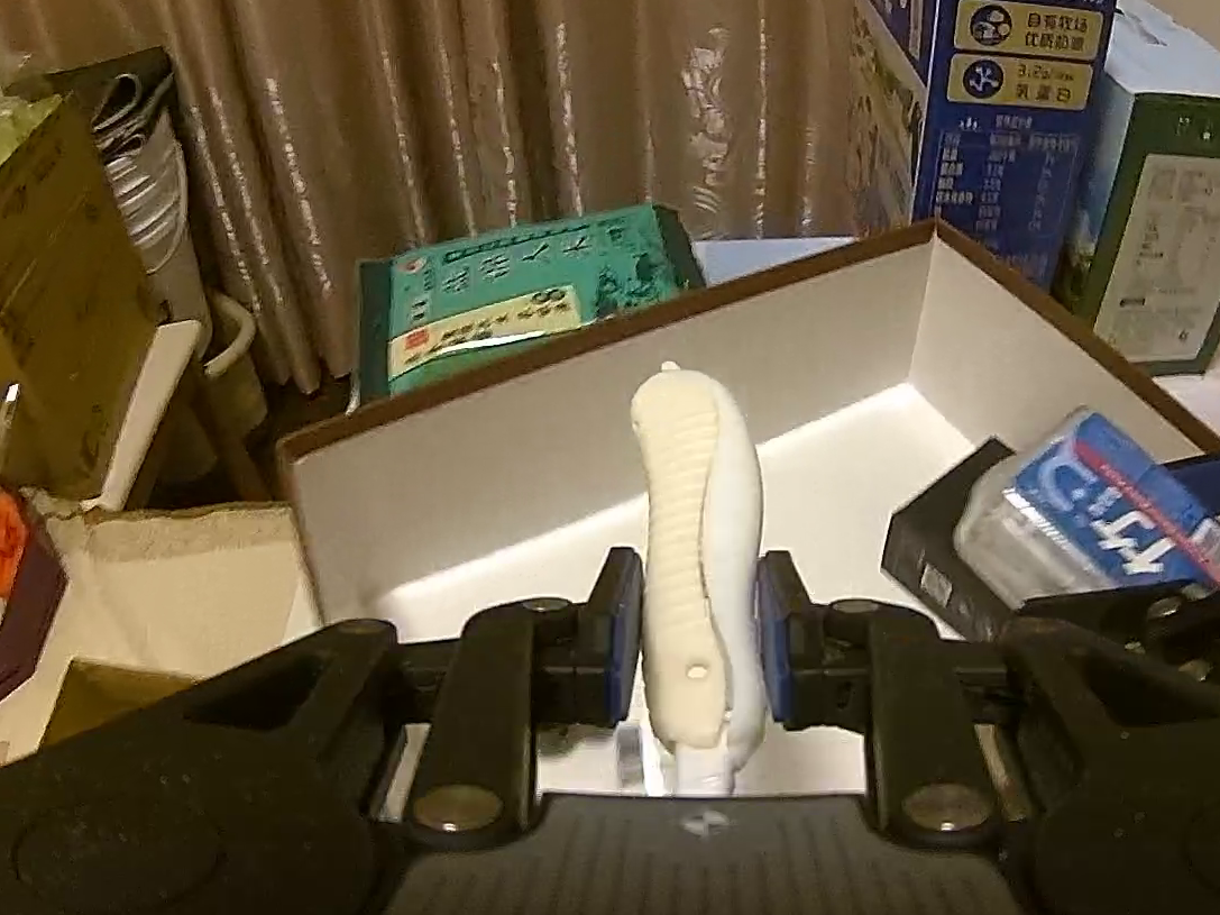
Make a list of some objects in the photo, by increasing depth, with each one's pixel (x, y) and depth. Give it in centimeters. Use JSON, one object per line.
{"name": "black box", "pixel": [919, 554], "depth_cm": 35.7}
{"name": "green tissue pack", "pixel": [427, 314], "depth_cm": 48.1}
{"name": "white bucket", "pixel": [148, 185], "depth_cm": 104.6}
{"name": "white bucket", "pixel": [236, 391], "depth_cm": 131.9}

